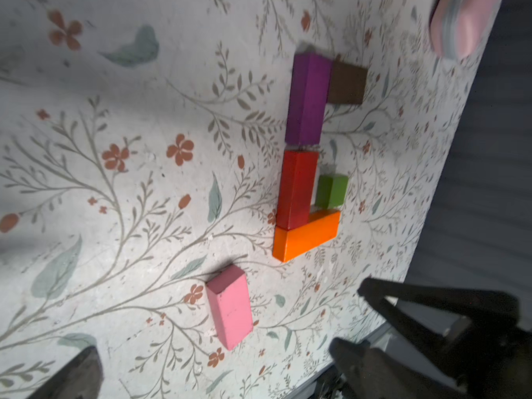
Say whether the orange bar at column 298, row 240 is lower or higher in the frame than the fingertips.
Higher.
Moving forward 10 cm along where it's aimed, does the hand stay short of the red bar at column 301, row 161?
Yes.
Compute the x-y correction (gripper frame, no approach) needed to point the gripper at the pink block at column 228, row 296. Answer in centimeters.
0.4 cm left; 4.6 cm down.
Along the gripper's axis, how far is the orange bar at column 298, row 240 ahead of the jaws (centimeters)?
About 13.4 cm.
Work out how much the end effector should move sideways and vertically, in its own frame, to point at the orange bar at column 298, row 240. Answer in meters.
0.057 m right; 0.038 m down.
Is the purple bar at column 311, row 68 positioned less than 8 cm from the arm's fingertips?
No.
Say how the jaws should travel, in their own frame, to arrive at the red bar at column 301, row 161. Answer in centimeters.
5.2 cm right; 2.8 cm up; 13.5 cm forward.
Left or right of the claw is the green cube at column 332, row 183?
Right.
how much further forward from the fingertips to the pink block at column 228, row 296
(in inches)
About 3.1 in.
